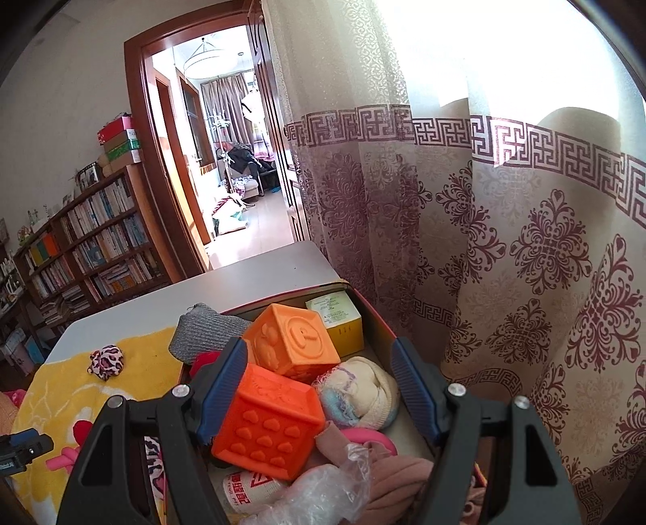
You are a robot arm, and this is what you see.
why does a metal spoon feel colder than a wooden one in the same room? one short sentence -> metal conducts heat away from your hand faster than wood does.
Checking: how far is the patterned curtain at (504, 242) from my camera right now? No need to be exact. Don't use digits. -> Two hundred fifteen millimetres
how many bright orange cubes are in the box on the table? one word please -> two
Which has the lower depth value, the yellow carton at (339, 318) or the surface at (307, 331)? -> The surface at (307, 331)
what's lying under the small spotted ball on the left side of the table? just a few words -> a yellow patterned cloth
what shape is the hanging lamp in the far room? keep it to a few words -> a wide, shallow dome
